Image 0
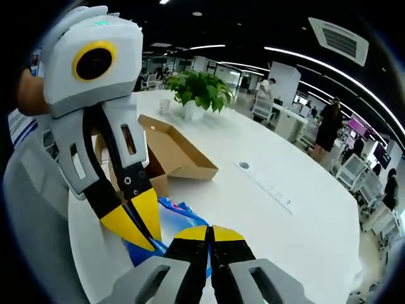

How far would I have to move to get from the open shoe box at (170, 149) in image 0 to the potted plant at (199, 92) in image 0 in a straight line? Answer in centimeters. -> Roughly 38.7 cm.
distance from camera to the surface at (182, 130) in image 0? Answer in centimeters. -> Roughly 63.4 cm.
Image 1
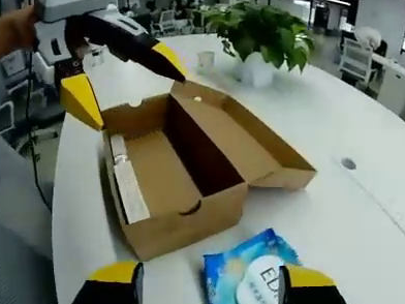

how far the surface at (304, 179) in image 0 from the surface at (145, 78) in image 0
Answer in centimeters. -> Roughly 579.6 cm.
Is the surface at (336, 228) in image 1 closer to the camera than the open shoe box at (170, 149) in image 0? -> Yes.
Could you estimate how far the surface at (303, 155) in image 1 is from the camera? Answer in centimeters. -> Roughly 43.9 cm.
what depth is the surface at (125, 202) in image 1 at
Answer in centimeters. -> Roughly 26.1 cm.
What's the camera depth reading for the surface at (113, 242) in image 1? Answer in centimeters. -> Roughly 28.1 cm.
